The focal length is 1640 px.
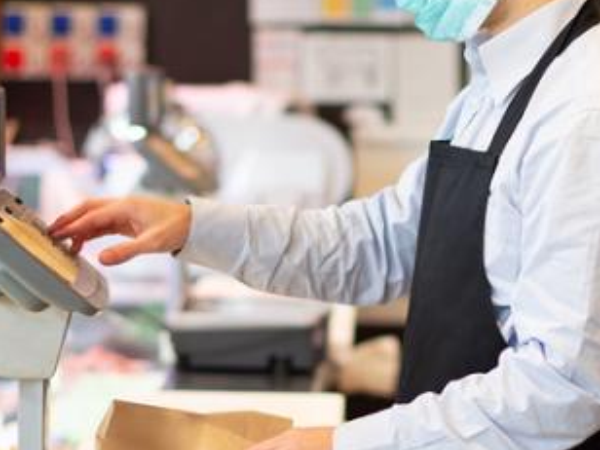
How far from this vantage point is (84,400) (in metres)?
3.65

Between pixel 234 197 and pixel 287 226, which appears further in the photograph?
pixel 234 197

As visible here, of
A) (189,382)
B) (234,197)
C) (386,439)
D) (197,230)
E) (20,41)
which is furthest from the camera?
(20,41)

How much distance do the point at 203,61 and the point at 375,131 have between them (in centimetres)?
82

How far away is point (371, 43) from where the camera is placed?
7.23 metres

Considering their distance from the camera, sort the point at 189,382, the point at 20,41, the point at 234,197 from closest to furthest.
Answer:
the point at 189,382
the point at 234,197
the point at 20,41

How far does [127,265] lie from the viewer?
184 inches

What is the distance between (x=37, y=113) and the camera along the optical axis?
23.9ft

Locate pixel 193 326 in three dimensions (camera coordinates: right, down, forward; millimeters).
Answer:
(-251, 240, 3899)

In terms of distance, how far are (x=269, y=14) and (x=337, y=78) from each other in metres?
0.41

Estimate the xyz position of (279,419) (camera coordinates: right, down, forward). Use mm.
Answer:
(-28, 264, 2232)

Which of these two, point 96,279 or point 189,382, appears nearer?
point 96,279

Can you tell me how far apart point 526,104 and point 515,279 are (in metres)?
0.23

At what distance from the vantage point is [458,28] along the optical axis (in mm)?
2233

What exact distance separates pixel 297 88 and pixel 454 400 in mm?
5319

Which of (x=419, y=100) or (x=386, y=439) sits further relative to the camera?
(x=419, y=100)

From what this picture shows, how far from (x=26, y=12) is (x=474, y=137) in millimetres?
5135

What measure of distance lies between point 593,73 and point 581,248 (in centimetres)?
25

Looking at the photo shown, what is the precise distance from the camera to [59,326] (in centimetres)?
214

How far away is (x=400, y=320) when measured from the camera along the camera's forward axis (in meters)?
6.92

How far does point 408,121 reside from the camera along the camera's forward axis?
23.7 ft

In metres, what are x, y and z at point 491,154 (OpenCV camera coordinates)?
(0.25, -0.09, 2.15)

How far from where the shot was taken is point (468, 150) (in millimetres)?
2209
